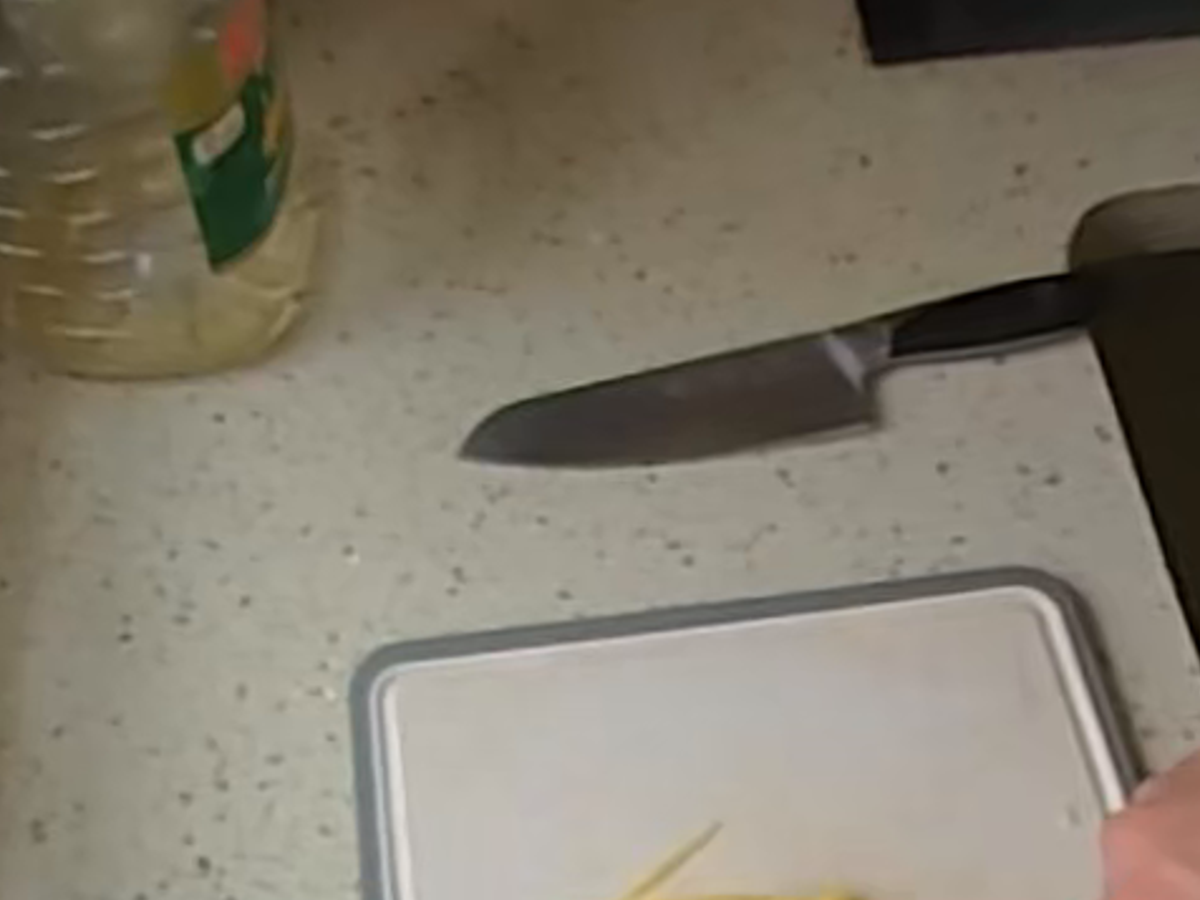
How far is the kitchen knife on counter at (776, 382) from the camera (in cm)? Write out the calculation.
Edges: (465, 461), (1095, 311)
True size: about 28.3 cm
Size in pixels = sqrt((1095 - 465)^2 + (461 - 311)^2) = 648 px
Focal length: about 1670 px
Depth = focal length * true size / size in pixels = 1670 * 28.3 / 648 = 72.9 cm
